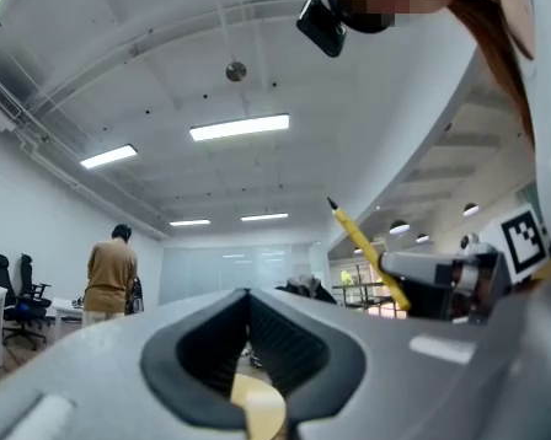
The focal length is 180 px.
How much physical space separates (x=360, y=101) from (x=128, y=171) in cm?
473.6

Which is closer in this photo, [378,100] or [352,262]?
[378,100]

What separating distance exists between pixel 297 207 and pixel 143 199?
176.15 inches

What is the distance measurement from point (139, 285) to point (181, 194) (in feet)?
11.834

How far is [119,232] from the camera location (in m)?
1.294

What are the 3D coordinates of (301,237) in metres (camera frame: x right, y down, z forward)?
(0.754, 0.509, 5.344)

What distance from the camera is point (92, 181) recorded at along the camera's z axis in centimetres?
256.4

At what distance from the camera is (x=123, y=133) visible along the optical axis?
231.7 centimetres

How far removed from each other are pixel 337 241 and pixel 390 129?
344.9cm

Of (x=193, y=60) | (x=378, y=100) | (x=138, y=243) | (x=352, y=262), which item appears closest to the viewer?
(x=193, y=60)

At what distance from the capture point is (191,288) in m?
4.511

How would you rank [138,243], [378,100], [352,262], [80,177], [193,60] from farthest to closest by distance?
[352,262]
[138,243]
[80,177]
[378,100]
[193,60]

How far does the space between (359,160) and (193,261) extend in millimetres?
4634

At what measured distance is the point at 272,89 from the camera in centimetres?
216.8

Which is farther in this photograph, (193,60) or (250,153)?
(250,153)

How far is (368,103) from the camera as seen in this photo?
2.132 meters

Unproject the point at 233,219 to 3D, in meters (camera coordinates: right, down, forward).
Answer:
(-1.251, -0.007, 5.406)

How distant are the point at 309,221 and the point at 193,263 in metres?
3.523

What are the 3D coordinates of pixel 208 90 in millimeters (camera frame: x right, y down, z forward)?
(-851, -1751, 2015)

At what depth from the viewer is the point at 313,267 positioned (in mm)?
5054

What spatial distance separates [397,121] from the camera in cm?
168.9

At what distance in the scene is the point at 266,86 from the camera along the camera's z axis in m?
2.102

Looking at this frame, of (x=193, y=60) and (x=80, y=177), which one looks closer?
(x=193, y=60)
